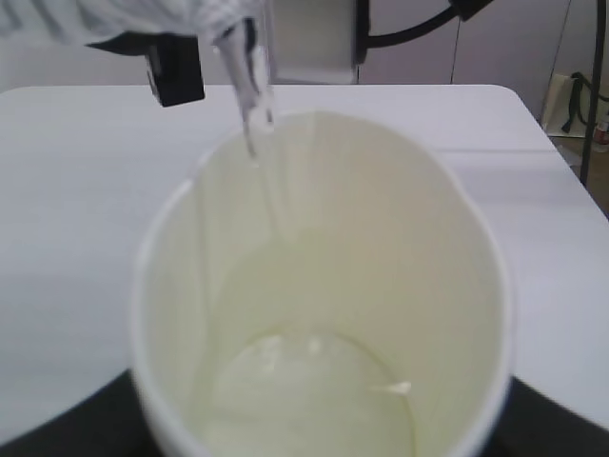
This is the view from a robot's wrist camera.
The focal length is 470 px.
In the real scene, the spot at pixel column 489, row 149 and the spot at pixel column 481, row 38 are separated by 148 centimeters, point to point.
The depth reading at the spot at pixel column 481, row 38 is 168 centimeters.
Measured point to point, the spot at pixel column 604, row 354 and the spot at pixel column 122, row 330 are 23 centimeters apart.
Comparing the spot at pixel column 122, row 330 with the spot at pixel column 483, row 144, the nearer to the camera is the spot at pixel column 122, row 330.
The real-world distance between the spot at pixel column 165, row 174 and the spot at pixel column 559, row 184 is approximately 30 centimeters.
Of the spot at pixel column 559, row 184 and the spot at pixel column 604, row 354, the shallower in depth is the spot at pixel column 604, row 354.
